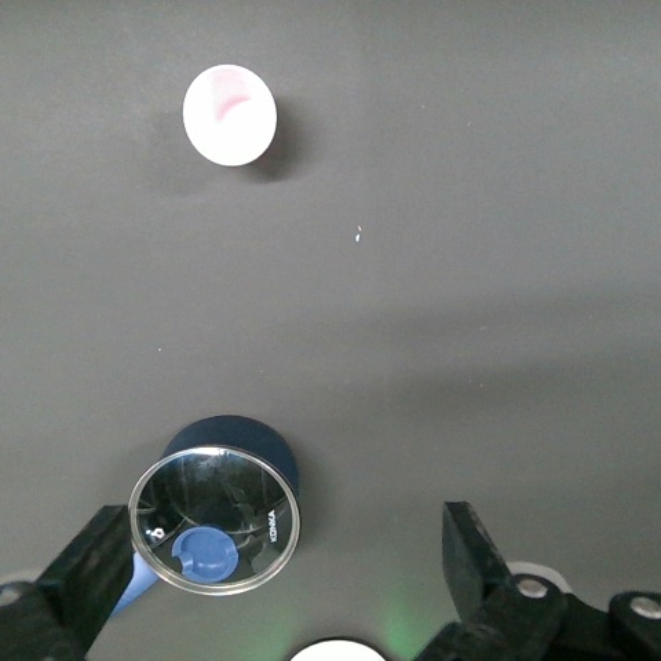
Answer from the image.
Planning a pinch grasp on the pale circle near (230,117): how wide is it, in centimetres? Close to 7.9 centimetres.
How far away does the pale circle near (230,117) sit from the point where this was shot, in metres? I'd estimate 0.493 metres.
